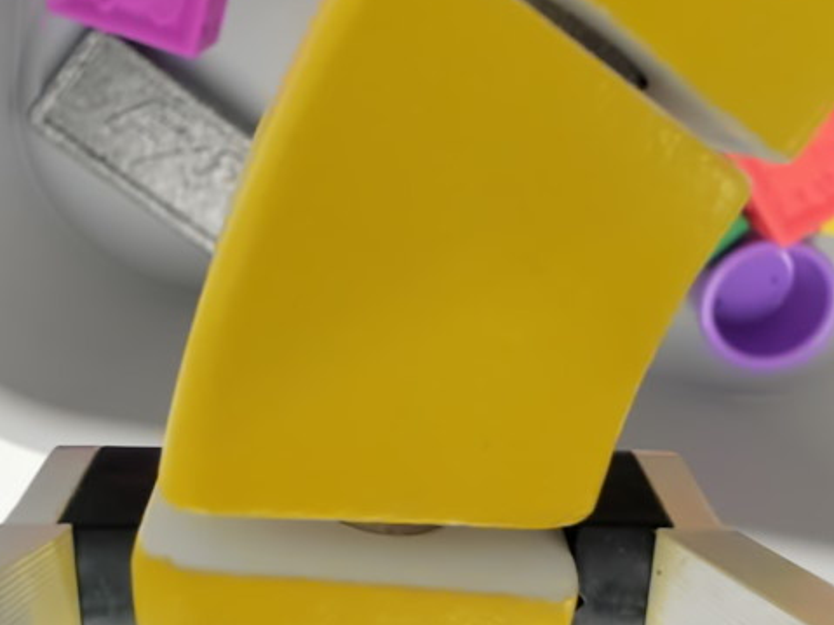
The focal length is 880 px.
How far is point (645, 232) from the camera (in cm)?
7.6
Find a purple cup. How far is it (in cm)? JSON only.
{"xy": [773, 305], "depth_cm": 40.8}
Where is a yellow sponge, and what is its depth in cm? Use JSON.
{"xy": [434, 265], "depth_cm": 7.5}
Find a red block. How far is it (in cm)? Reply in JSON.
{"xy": [817, 178], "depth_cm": 34.5}
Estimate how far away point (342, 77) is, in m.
0.068
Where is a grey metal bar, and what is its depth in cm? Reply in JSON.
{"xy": [143, 138], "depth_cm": 35.7}
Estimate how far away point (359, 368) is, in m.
0.078
